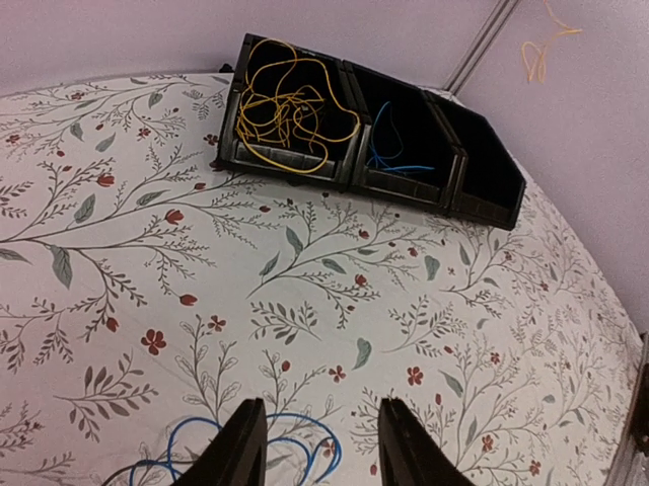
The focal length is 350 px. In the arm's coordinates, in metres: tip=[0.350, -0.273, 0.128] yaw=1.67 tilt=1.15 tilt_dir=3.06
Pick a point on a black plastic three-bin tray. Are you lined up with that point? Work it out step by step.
Black plastic three-bin tray: pixel (477, 182)
Spot straight below the gripper: (245, 440)
Gap right in the image ≈ 0.279 m
Gap up in the image ≈ 0.325 m
Image right, in the arm's axes = (cos(yaw), sin(yaw)) = (cos(1.67), sin(1.67)) = (-0.099, 0.995)
Image up, in the arm's axes = (-sin(yaw), cos(yaw)) = (-0.995, -0.099)
Move = gap right · image right + gap up · image up = 0.279 · (-0.099, 0.995) + 0.325 · (-0.995, -0.099) = (-0.351, 0.245) m
Goal = tip + move = (0.350, -0.273) + (-0.351, 0.245) = (-0.001, -0.028) m
Distance to move = √((-0.351)² + 0.245²) = 0.428 m
Lined up (within 0.02 m)? 0.428 ≥ 0.02, so no
